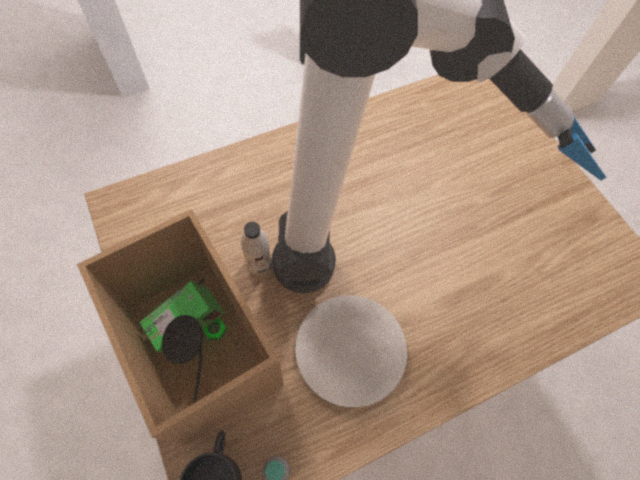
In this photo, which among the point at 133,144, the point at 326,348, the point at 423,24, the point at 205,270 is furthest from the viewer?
the point at 133,144

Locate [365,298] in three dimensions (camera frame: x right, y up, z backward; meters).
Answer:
(0.093, -0.120, -0.942)

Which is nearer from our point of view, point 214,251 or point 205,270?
point 214,251

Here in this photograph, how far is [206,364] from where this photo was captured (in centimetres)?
88.3

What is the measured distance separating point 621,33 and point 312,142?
1707 millimetres

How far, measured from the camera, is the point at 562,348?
929 mm

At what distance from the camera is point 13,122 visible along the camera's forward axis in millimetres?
1944

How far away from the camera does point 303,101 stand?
0.532m

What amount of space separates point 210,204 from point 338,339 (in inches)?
16.53

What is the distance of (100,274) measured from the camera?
0.774 metres

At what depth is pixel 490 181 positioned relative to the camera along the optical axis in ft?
3.621

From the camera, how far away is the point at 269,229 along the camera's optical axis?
3.351 ft

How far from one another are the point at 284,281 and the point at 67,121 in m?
1.552

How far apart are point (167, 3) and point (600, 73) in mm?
2035

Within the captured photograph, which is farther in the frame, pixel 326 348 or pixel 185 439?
pixel 326 348

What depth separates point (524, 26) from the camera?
2.347 metres

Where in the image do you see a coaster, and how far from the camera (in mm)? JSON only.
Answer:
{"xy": [182, 339], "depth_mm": 807}

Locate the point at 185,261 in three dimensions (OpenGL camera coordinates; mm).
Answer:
(-263, -42, -898)
